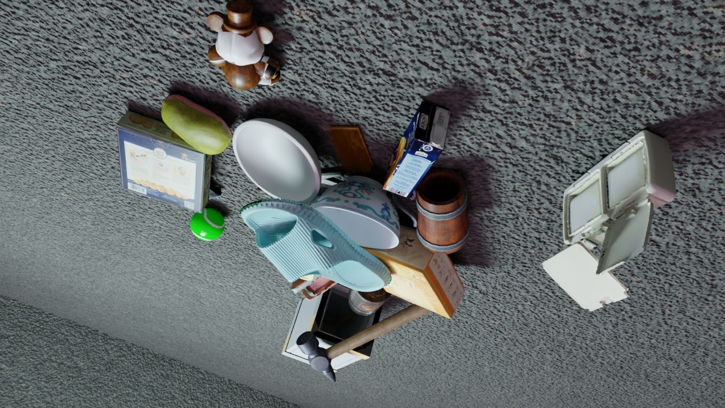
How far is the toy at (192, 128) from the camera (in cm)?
75.6
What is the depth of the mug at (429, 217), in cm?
76.6
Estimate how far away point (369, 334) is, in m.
1.053
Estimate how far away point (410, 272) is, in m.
0.863
